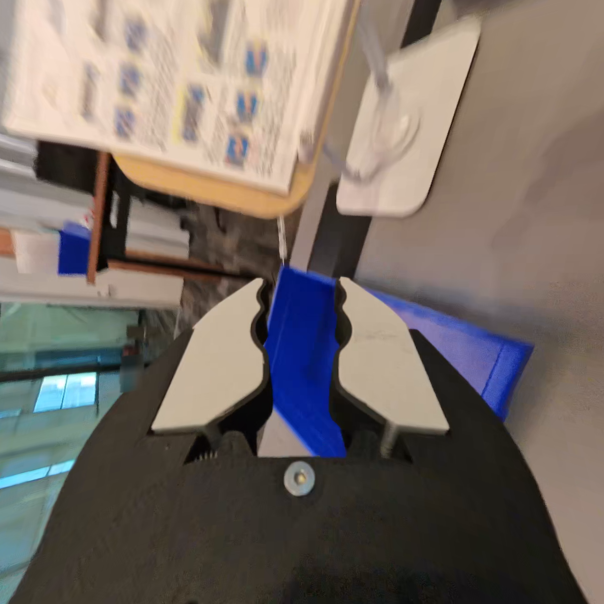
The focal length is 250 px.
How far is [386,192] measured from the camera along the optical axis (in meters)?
0.370

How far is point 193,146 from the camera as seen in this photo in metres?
0.271

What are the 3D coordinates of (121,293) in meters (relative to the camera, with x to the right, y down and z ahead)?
(-2.467, -0.114, 3.460)

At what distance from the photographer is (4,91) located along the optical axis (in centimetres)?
269.4

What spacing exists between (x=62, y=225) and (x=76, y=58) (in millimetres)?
3535

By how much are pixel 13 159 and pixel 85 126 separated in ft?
13.700

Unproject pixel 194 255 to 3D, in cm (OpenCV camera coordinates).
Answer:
(-151.1, -65.1, 355.4)

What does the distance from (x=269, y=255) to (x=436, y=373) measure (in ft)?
6.541

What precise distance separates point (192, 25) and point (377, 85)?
25.0 cm

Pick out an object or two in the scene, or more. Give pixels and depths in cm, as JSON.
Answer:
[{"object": "blue bin", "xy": [474, 353], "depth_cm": 27.3}]

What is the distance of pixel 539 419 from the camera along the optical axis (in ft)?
0.758

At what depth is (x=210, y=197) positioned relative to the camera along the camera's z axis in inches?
10.98

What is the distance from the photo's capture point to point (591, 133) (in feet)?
0.719

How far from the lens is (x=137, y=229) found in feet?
10.575

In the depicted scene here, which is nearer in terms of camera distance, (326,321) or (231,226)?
(326,321)

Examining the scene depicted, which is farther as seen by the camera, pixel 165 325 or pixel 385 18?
pixel 165 325

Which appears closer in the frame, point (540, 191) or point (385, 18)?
point (540, 191)

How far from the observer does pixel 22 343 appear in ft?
12.426
